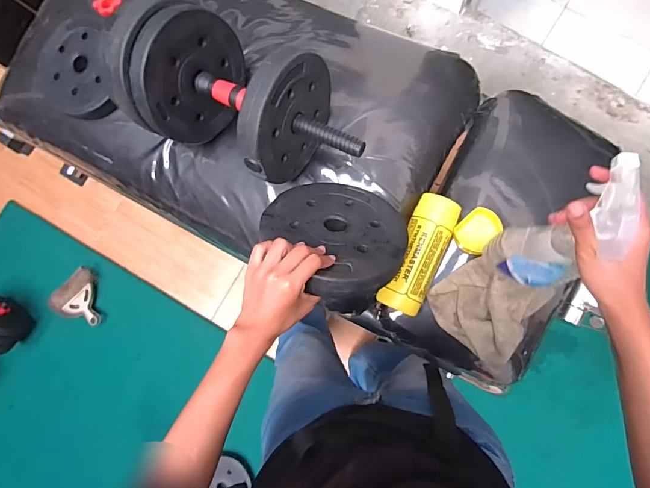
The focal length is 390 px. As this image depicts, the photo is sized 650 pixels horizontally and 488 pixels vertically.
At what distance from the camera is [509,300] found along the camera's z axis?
554mm

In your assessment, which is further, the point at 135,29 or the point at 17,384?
the point at 17,384

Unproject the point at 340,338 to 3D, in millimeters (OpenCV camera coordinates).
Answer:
(52, 302, 1245)

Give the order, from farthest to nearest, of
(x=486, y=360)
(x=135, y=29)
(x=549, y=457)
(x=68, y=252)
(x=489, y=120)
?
(x=68, y=252)
(x=549, y=457)
(x=489, y=120)
(x=486, y=360)
(x=135, y=29)

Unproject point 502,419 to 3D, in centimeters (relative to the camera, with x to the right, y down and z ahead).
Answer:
(56.3, 55.5, 122.2)

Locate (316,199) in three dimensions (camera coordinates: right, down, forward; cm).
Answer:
(-1.2, -6.2, 55.2)

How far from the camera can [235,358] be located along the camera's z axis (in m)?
0.413

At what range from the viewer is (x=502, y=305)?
0.550 metres

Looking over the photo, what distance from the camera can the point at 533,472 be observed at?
114.4cm

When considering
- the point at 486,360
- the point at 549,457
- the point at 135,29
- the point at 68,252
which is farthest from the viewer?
the point at 68,252

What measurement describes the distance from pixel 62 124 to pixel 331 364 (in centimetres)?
67.1

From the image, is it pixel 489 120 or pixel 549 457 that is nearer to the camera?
pixel 489 120

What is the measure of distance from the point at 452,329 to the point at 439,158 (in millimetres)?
271

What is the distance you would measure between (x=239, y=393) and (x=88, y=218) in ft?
3.984

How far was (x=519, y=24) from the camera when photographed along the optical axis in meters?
1.533

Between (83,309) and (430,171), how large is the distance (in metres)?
1.212

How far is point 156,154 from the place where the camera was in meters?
0.675

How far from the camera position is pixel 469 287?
23.16 inches

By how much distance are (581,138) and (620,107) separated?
29.35 inches

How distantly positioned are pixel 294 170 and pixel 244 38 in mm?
286

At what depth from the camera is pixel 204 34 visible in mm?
544

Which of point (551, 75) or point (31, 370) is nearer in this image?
point (551, 75)

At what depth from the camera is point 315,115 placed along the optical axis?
0.574 meters
